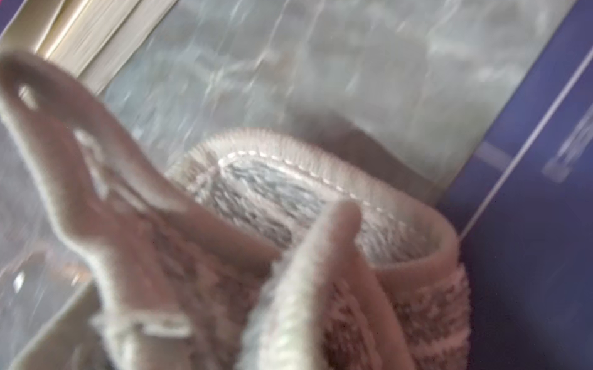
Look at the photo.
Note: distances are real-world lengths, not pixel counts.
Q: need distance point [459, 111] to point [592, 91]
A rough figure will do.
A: 31mm
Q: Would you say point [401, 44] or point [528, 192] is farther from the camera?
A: point [401, 44]
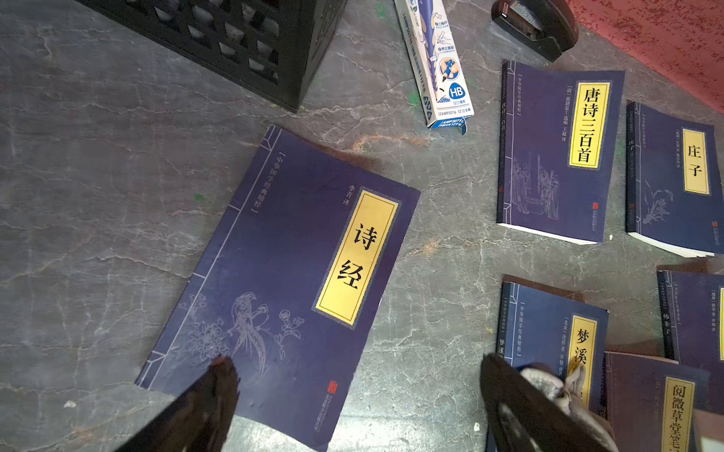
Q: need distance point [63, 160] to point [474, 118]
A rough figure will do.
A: 349mm
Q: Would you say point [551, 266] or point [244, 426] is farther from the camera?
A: point [551, 266]
